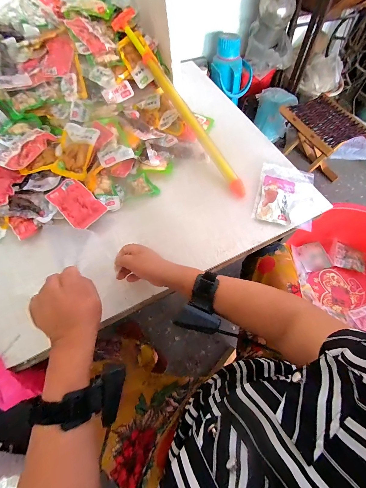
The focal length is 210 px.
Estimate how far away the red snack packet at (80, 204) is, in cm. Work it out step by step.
Endpoints: (60, 184), (95, 222)
True size ≈ 11.7 cm
Apparent size = √((95 − 60)² + (222 − 184)²) = 52 px
Depth = focal length × true size ÷ apparent size = 210 × 11.7 ÷ 52 = 47.2 cm
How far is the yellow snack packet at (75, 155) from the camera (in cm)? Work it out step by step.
Endpoints: (82, 126), (67, 177)
True size ≈ 13.0 cm
Apparent size = √((82 − 67)² + (177 − 126)²) = 53 px
Depth = focal length × true size ÷ apparent size = 210 × 13.0 ÷ 53 = 51.5 cm
